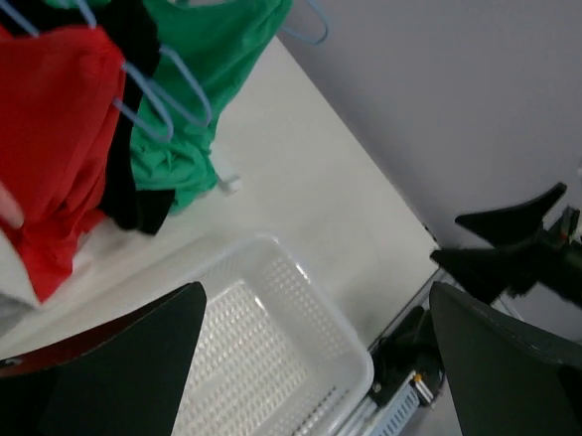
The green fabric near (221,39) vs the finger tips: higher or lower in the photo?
The green fabric near (221,39) is higher in the photo.
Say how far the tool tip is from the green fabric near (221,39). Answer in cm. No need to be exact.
Around 36cm, I'd say.
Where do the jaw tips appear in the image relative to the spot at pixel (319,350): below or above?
The jaw tips appear above the spot at pixel (319,350) in the image.
